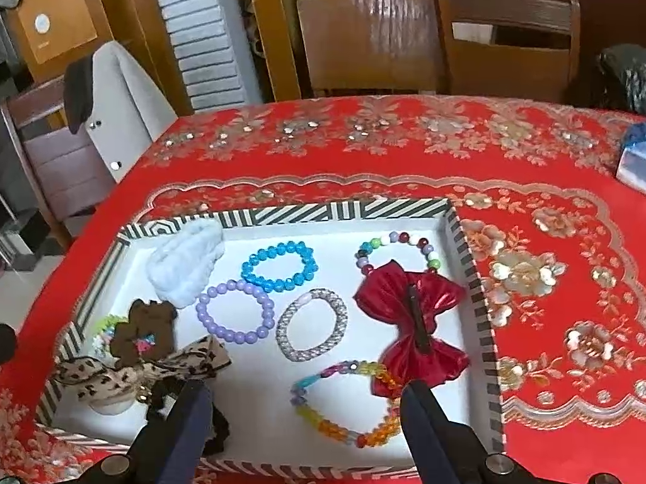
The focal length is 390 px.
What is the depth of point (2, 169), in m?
1.73
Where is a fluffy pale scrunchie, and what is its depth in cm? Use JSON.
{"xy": [178, 270], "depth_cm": 31.2}
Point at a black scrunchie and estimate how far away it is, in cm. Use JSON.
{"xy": [168, 386], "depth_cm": 26.9}
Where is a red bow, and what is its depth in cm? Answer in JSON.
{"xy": [392, 295], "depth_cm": 28.5}
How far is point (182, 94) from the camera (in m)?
1.07
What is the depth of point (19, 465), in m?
0.25
